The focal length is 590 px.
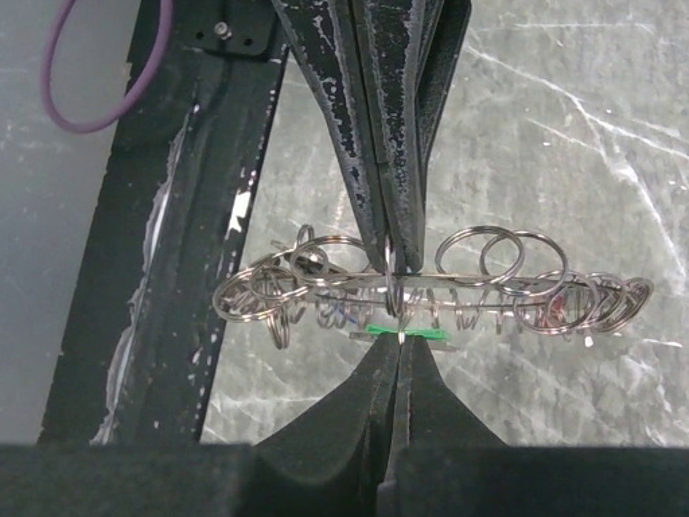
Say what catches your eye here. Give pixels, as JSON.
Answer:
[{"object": "green key", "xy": [401, 329]}]

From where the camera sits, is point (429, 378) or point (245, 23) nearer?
point (429, 378)

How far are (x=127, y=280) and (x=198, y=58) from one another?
179 mm

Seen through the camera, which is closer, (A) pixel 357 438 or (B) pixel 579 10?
(A) pixel 357 438

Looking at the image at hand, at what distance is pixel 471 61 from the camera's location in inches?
16.87

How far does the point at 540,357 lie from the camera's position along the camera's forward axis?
38.3cm

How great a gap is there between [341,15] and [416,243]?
0.166 ft

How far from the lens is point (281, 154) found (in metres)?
0.45

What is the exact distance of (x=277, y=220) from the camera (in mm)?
443

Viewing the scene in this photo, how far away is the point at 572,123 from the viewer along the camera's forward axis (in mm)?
403

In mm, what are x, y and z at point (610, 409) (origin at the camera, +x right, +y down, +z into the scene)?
(177, 101, 366)

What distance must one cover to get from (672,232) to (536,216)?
93 mm

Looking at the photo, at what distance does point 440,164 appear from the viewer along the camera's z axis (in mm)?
420

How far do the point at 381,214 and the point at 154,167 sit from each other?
373mm

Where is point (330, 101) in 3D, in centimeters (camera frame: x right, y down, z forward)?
(-0.2, -3.2, 12.1)

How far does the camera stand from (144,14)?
19.30 inches

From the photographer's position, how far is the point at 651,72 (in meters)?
0.40
